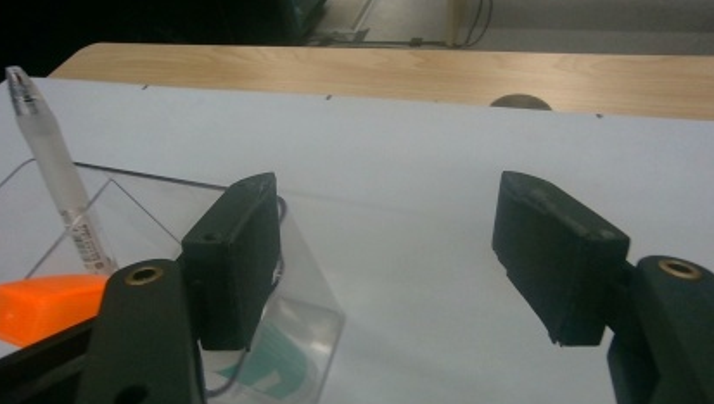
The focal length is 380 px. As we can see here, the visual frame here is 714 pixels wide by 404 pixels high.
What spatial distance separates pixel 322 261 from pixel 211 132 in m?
0.166

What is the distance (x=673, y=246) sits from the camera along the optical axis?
0.633 ft

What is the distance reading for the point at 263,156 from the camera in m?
0.287

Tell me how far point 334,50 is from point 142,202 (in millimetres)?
239

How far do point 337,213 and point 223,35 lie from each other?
1.314m

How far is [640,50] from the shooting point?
4.235 ft

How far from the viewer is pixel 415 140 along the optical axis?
0.269 meters

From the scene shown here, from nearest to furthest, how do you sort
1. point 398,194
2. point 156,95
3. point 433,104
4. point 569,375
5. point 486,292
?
point 569,375
point 486,292
point 398,194
point 433,104
point 156,95

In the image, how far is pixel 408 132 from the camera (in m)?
0.275

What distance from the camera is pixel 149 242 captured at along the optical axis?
10.05 inches

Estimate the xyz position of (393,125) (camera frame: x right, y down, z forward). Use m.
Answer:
(0.027, -0.058, 0.283)

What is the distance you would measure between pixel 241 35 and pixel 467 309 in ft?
4.669

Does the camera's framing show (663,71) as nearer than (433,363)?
No

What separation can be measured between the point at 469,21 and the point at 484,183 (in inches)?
61.16

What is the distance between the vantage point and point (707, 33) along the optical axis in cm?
128.4

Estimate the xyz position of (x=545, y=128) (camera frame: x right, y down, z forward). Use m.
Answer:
(0.129, -0.050, 0.255)

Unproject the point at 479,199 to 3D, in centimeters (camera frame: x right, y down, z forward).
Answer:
(7.6, -0.2, 23.1)

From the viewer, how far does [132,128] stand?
0.338m

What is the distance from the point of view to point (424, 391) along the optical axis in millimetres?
173

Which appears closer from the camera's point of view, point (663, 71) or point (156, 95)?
point (663, 71)

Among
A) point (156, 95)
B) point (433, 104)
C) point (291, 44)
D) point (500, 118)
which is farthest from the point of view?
point (291, 44)

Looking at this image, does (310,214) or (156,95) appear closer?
(310,214)

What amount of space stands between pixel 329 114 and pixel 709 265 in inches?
9.92
